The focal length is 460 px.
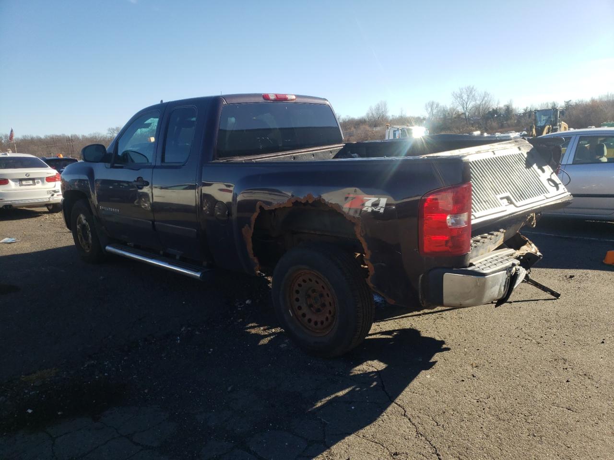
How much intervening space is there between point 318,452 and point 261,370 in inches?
42.5

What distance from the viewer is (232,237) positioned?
4180 mm

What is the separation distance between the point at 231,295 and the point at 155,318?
88cm

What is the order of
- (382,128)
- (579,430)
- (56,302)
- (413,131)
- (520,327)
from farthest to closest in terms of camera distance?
1. (382,128)
2. (413,131)
3. (56,302)
4. (520,327)
5. (579,430)

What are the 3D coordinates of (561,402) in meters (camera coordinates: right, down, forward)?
(1.65, 1.12, 2.98)

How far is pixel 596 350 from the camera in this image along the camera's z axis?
3664 millimetres

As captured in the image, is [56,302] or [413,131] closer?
[56,302]

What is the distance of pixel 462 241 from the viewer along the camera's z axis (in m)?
2.95

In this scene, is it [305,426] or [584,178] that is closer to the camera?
[305,426]

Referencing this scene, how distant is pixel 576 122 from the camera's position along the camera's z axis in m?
48.4

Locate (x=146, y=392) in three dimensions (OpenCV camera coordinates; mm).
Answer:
(-1177, 1195, 3367)

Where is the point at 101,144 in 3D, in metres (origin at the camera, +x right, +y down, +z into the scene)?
(-2.64, -1.09, 5.90)

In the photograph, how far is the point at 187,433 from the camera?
9.32 ft

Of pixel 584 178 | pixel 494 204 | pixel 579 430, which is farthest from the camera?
pixel 584 178

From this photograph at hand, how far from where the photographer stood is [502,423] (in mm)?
2779

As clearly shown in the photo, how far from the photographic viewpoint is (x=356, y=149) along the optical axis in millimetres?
5418

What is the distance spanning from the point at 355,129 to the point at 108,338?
37058 mm

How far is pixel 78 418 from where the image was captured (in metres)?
3.11

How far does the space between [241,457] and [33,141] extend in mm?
77192

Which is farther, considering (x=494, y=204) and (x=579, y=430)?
(x=494, y=204)

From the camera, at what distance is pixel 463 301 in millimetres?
2959

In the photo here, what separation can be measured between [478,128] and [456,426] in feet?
163

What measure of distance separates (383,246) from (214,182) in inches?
73.0
